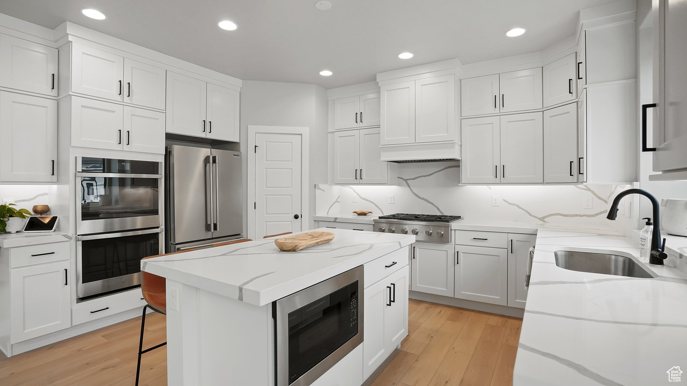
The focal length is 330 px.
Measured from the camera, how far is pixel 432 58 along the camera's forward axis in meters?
3.54

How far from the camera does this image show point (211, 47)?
3.24 metres

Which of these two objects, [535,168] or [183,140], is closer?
[535,168]

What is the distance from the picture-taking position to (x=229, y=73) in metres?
3.94

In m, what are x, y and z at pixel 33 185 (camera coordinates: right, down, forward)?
(-2.80, -0.07, 2.97)

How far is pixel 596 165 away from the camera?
2.60 meters

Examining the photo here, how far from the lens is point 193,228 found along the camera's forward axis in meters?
3.60

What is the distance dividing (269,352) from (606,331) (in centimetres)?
111

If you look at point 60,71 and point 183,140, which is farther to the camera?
point 183,140

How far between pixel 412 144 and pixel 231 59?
222 cm

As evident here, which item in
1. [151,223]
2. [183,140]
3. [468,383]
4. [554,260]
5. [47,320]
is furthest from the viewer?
[183,140]

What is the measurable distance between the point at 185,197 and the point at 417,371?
2.81 m

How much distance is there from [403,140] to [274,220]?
6.26ft

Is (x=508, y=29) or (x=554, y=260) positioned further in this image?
(x=508, y=29)

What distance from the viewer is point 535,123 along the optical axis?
3.33 m

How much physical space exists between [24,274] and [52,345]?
0.64 meters

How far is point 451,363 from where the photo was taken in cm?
241

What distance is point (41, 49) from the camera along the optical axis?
9.20ft

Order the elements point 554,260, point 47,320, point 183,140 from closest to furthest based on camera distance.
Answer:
point 554,260 < point 47,320 < point 183,140

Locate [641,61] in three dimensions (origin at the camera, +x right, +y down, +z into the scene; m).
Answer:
(2.14, -0.94, 2.36)

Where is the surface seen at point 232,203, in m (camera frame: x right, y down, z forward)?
(-1.33, 0.13, 3.97)

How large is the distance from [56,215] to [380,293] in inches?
117

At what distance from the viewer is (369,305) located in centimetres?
200
